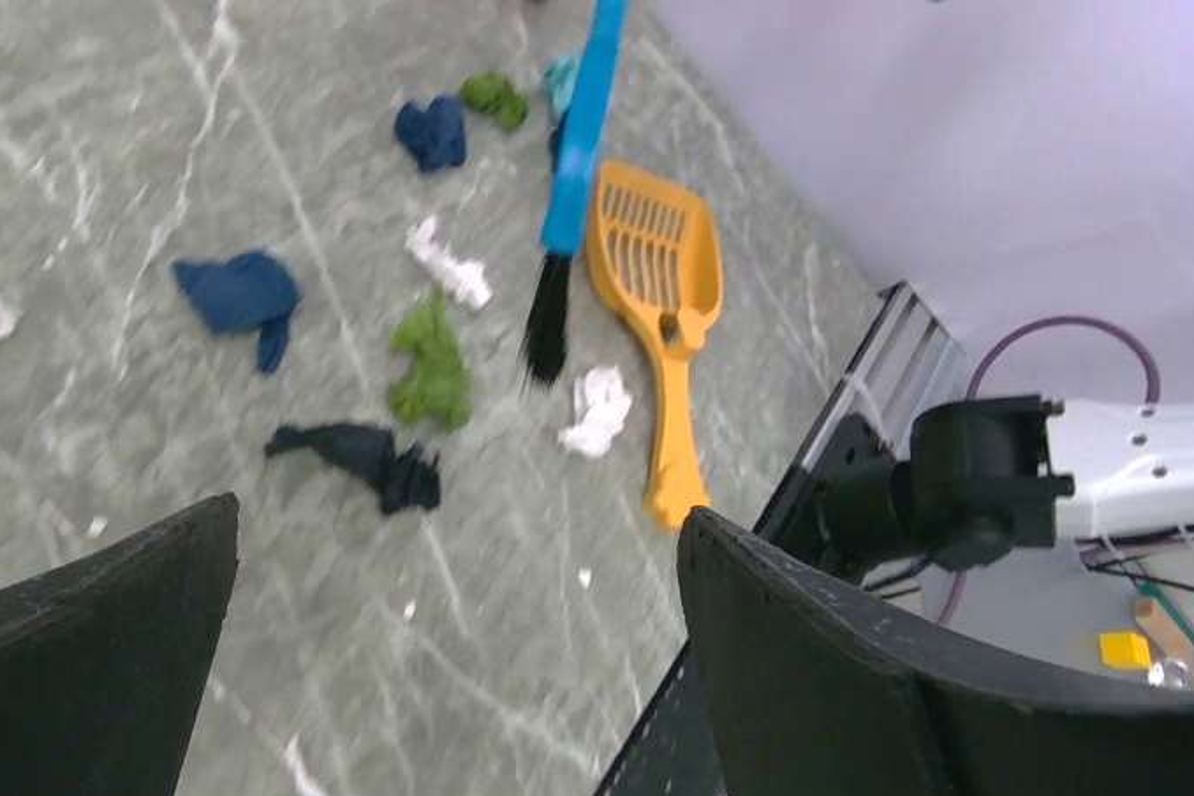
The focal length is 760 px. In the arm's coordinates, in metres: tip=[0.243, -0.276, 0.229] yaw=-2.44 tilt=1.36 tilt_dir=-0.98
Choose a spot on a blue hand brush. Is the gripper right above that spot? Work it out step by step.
Blue hand brush: pixel (541, 342)
Where the gripper would land: (228, 655)
Error right in the image ≈ 0.149 m
Error up in the image ≈ 0.191 m
Image right, in the arm's axes = (cos(yaw), sin(yaw)) = (cos(-2.44), sin(-2.44)) = (-0.764, -0.645)
Image up, in the arm's axes = (-sin(yaw), cos(yaw)) = (0.645, -0.764)
Move = error right * image right + error up * image up = 0.149 * (-0.764, -0.645) + 0.191 * (0.645, -0.764) = (0.009, -0.242) m
Target = tip + move = (0.243, -0.276) + (0.009, -0.242) = (0.252, -0.518) m
Length of the move = sqrt(0.009^2 + (-0.242)^2) = 0.242 m
Lined up (within 0.02 m)? 0.242 >= 0.02, so no
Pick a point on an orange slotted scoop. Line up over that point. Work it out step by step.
Orange slotted scoop: pixel (650, 229)
Where the gripper would land: (228, 655)
Error right in the image ≈ 0.235 m
Error up in the image ≈ 0.304 m
Image right, in the arm's axes = (cos(yaw), sin(yaw)) = (cos(-2.44), sin(-2.44)) = (-0.764, -0.645)
Image up, in the arm's axes = (-sin(yaw), cos(yaw)) = (0.645, -0.764)
Move = error right * image right + error up * image up = 0.235 * (-0.764, -0.645) + 0.304 * (0.645, -0.764) = (0.017, -0.384) m
Target = tip + move = (0.243, -0.276) + (0.017, -0.384) = (0.260, -0.660) m
Length of the move = sqrt(0.017^2 + (-0.384)^2) = 0.384 m
Lined up before moving (within 0.02 m)? 0.384 >= 0.02, so no
